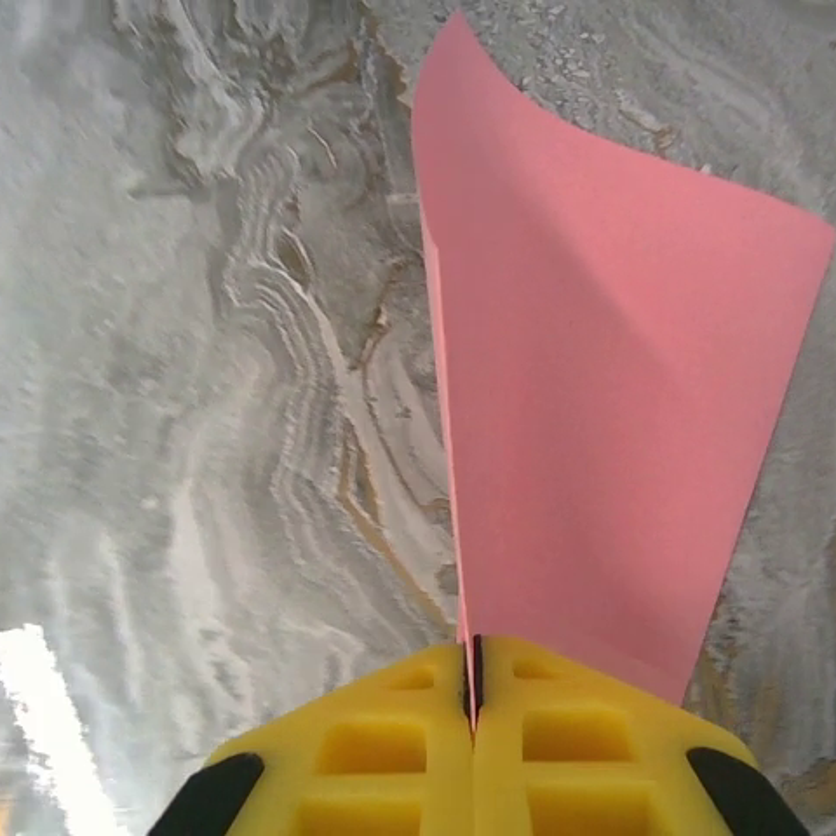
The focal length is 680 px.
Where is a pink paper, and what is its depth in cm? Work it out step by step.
Location: (622, 295)
Opposite edges: (434, 317), (771, 428)
Size in the image = √((771 - 434)² + (428 - 317)²) = 355 px
Physical size ≈ 6.8 cm
Depth = focal length · physical size / size in the image = 680 · 6.8 / 355 = 13.0 cm
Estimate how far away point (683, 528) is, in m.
0.12
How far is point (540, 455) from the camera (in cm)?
12.5
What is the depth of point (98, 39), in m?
0.17
